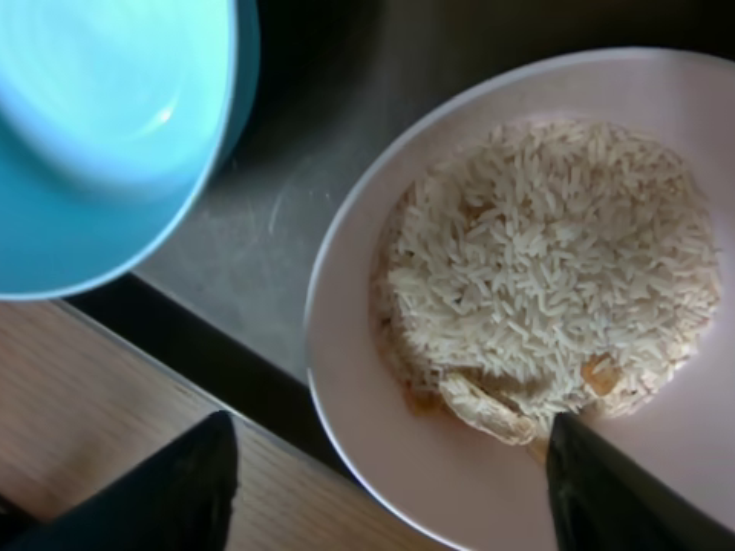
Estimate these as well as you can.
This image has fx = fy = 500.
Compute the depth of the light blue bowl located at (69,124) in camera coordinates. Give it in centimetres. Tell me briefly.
About 14.5cm from the camera.
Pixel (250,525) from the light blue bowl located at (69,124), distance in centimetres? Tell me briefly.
15.5cm
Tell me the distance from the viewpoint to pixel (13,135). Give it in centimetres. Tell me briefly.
About 14.8cm from the camera.
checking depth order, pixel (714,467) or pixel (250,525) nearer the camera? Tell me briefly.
Pixel (714,467) is nearer.
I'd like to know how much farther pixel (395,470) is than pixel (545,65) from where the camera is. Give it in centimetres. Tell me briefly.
Looks like 4.1cm.
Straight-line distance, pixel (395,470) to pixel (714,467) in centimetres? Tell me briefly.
roughly 8.1cm
